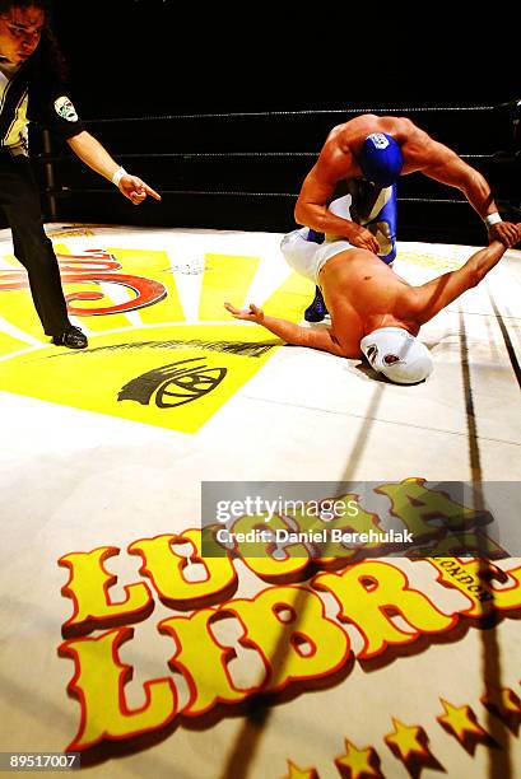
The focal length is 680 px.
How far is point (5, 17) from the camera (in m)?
2.737
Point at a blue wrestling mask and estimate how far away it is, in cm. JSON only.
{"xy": [381, 159], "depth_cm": 312.1}
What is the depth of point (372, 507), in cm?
217.0
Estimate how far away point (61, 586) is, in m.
1.900
